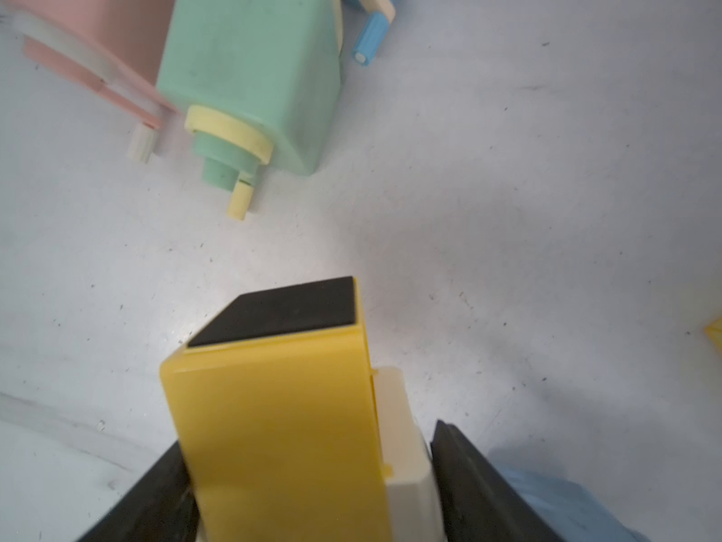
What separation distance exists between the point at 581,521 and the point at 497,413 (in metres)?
0.050

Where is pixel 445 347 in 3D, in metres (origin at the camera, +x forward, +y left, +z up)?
(0.184, -0.047, -0.041)

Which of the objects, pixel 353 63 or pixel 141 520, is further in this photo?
pixel 353 63

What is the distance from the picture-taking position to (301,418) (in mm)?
65

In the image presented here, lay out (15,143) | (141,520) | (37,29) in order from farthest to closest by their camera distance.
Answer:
1. (15,143)
2. (37,29)
3. (141,520)

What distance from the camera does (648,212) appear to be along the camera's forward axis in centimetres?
18.3

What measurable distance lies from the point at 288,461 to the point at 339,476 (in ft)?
0.039

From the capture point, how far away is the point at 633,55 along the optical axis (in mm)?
179

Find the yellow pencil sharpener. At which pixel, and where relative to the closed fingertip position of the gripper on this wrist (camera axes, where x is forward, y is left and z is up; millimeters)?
[275, 412], offset (-30, 6, 22)

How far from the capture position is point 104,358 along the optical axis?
178mm

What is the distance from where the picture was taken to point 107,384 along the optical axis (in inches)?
7.03

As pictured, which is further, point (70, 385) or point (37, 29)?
point (70, 385)

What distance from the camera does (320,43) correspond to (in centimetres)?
11.1

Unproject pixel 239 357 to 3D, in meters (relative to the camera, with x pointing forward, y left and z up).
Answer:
(0.062, 0.026, -0.017)

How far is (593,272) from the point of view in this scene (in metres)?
0.184

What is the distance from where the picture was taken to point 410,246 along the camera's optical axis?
18.0 cm

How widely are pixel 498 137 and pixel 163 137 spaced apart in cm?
19.6
